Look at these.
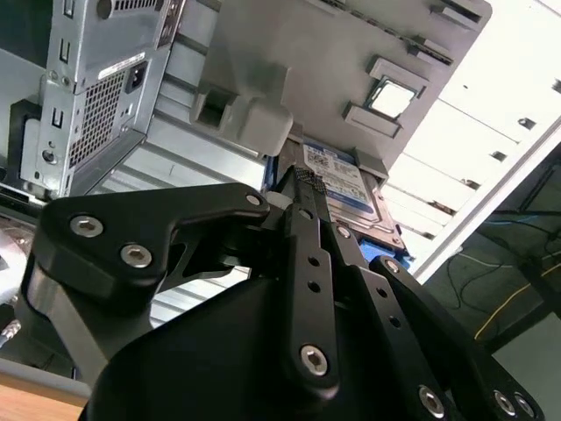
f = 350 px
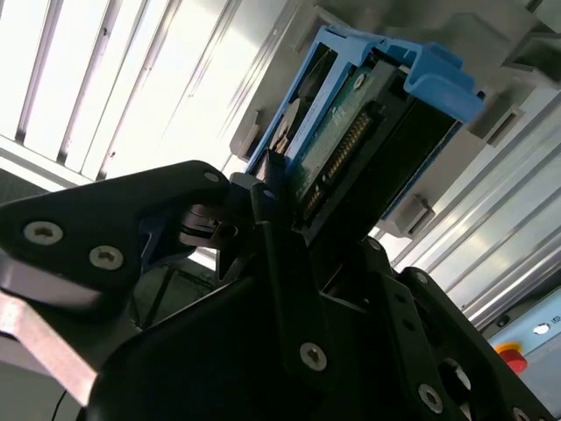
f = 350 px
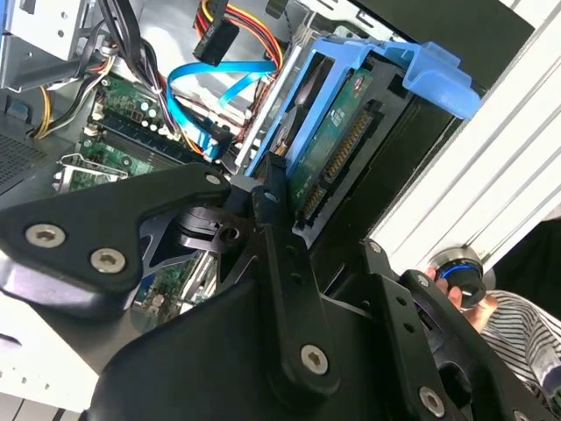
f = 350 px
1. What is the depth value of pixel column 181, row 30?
33.5 cm
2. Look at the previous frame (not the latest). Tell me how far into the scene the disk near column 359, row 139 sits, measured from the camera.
10.4 cm
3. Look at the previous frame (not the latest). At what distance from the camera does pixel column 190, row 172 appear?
10.5 cm
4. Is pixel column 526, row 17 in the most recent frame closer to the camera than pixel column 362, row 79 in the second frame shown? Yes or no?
No
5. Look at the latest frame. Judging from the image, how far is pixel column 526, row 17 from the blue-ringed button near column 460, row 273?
28.9 cm
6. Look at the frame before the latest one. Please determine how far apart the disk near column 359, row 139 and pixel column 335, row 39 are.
8.5 cm
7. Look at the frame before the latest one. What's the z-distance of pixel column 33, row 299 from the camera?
6.2 cm
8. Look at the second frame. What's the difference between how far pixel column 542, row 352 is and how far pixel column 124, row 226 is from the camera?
33.6 cm
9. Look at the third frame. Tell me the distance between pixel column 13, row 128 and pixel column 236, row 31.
30.9 cm
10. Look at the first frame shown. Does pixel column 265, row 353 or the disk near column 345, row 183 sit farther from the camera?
The disk near column 345, row 183
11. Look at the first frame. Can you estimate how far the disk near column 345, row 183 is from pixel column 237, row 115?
13.5 cm
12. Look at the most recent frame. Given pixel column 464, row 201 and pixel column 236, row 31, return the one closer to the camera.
Pixel column 236, row 31
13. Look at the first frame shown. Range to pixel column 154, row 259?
7.3 cm
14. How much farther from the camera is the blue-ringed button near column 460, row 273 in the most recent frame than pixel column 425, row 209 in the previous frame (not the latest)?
11.3 cm
